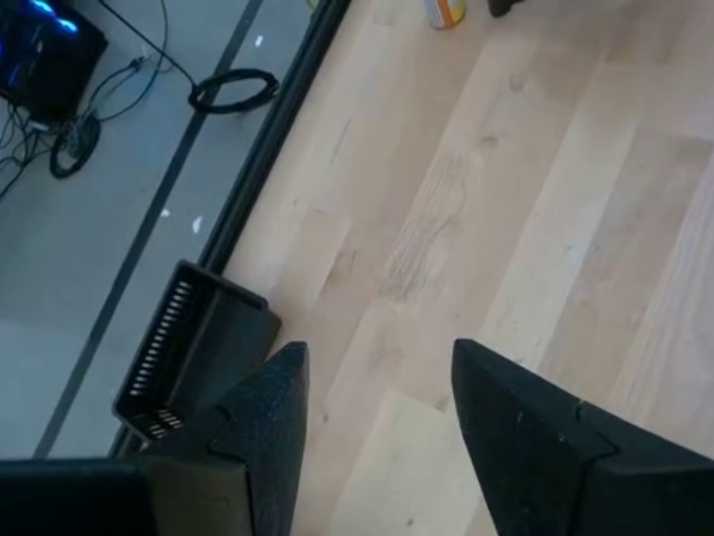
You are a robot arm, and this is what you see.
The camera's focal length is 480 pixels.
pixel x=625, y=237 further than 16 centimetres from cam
Yes.
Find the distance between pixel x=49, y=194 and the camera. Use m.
It's about 2.03 metres away.
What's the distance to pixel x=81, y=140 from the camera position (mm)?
Pixel x=81, y=140 sits about 2029 millimetres away.
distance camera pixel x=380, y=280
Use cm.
Close to 41 centimetres.
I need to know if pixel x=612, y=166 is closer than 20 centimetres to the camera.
No.
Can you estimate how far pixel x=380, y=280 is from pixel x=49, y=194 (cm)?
Roughly 215 centimetres in a straight line.
